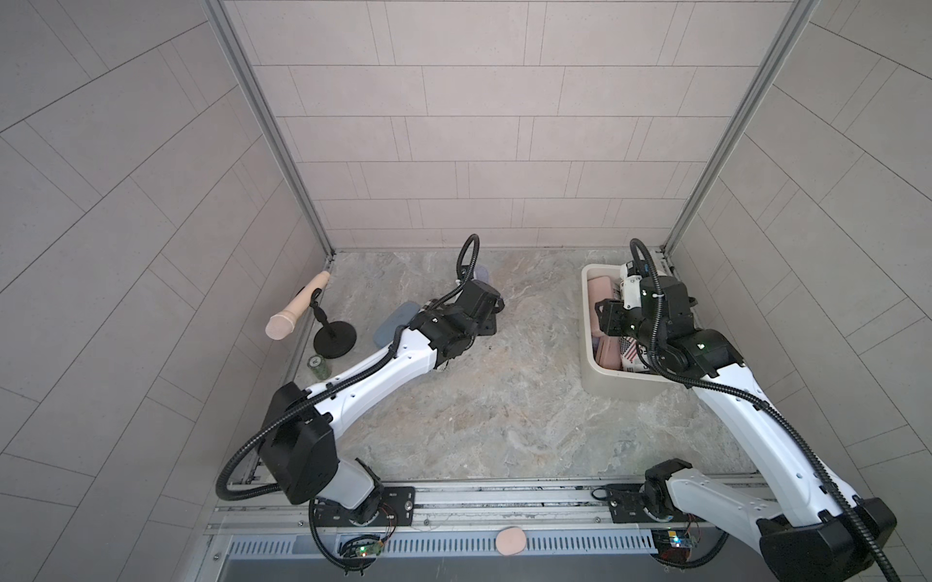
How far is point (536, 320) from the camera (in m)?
1.046
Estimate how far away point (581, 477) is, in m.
0.792
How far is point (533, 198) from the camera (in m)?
1.121
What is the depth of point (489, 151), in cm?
99.3
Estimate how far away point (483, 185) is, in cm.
108.1
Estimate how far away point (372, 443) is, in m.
0.821
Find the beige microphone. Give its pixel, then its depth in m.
(280, 325), 0.729 m
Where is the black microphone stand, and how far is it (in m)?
(334, 340), 0.970 m
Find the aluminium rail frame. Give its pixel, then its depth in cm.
(453, 518), 72.9 cm
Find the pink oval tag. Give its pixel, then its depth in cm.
(510, 540), 68.4 cm
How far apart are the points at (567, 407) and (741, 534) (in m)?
0.410
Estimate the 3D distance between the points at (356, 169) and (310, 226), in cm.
25.8
